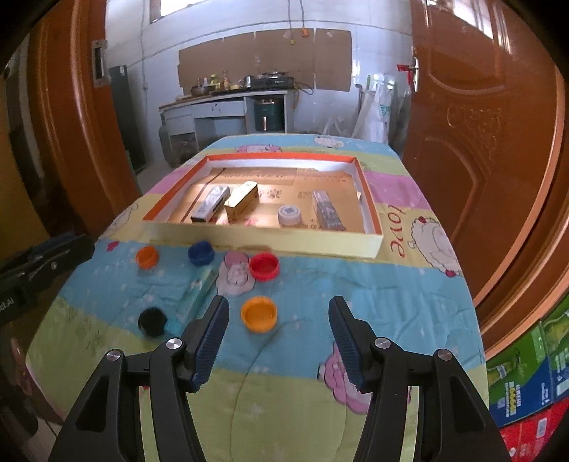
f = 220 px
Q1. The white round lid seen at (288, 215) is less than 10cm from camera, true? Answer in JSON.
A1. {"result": false}

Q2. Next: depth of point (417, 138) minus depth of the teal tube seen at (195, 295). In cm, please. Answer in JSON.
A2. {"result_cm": 57.0}

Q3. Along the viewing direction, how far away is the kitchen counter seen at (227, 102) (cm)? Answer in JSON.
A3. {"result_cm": 146.0}

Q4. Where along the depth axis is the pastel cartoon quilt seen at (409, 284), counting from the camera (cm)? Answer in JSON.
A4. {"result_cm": 20.0}

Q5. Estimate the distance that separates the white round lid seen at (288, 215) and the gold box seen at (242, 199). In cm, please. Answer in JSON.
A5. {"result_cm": 7.3}

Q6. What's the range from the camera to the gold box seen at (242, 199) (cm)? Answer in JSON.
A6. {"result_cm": 29.6}

